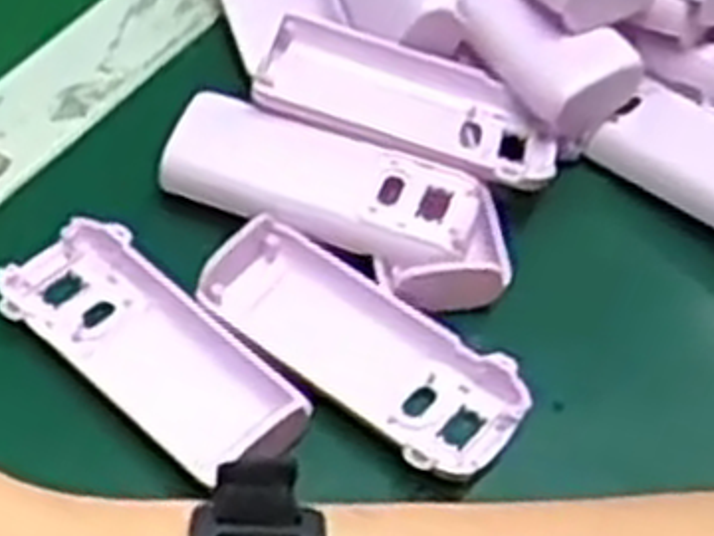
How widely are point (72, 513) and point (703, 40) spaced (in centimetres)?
29.5

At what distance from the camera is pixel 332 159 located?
50.7cm

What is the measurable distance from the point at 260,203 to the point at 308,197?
0.016 meters

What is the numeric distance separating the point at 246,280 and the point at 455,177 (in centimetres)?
7.8

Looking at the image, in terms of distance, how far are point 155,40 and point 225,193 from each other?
0.302 feet

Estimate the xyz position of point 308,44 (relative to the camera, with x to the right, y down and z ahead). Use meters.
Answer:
(-0.017, -0.079, 0.533)

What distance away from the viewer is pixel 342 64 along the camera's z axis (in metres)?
0.533

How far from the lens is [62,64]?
0.556m

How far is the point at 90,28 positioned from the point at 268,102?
10.0 centimetres

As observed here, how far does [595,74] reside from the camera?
1.711 feet

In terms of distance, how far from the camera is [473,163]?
1.717 feet

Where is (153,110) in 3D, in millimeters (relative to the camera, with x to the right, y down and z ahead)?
(-73, -57, 538)

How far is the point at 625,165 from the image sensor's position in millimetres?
540

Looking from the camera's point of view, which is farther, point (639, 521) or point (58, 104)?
point (58, 104)

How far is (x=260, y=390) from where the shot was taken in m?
0.467

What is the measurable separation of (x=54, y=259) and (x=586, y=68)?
191 mm

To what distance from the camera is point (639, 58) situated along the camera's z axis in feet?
1.738

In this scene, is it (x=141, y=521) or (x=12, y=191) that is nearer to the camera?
(x=141, y=521)

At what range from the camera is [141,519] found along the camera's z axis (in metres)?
0.388

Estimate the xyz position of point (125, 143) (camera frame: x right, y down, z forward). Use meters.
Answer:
(-0.081, -0.044, 0.526)

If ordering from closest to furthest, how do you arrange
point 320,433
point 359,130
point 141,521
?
point 141,521, point 320,433, point 359,130

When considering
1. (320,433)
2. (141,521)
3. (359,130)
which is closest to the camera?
(141,521)

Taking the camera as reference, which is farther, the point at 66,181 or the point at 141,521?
the point at 66,181
